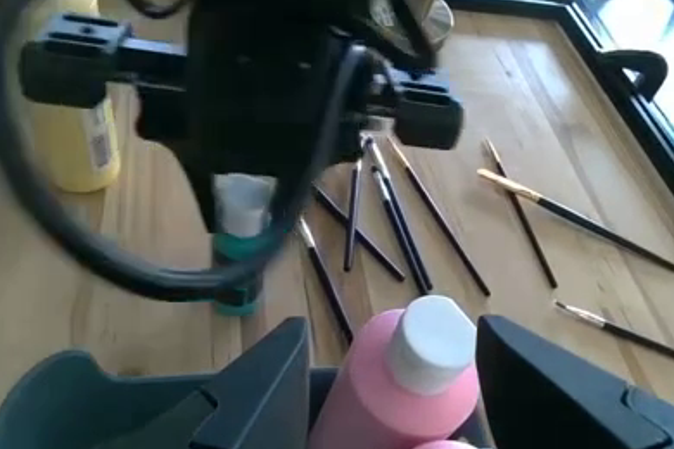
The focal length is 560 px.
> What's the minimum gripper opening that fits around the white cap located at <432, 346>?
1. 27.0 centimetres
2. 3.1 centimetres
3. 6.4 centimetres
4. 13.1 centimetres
2. 3.1 centimetres
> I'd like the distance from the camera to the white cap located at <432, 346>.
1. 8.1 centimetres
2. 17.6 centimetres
2. 17.6 centimetres
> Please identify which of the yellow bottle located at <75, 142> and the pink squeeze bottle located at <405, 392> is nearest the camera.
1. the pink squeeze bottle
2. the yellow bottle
1. the pink squeeze bottle
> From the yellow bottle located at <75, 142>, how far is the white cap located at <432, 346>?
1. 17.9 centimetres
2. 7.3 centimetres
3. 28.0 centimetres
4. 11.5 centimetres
3. 28.0 centimetres
